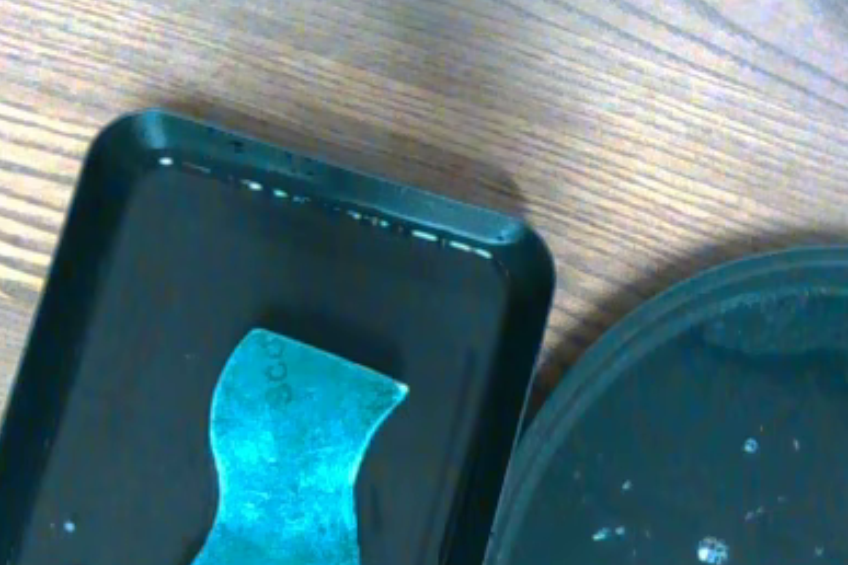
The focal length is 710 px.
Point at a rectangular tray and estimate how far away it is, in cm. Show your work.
Location: (231, 237)
Opposite edges: (11, 394), (488, 538)
Size in the image = √((488 − 11)² + (538 − 394)²) = 498 px
True size ≈ 19.6 cm
Distance = focal length × true size ÷ size in the image = 710 × 19.6 ÷ 498 = 27.9 cm
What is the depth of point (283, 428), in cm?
27.8
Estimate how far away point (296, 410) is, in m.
0.279
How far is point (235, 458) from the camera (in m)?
0.276
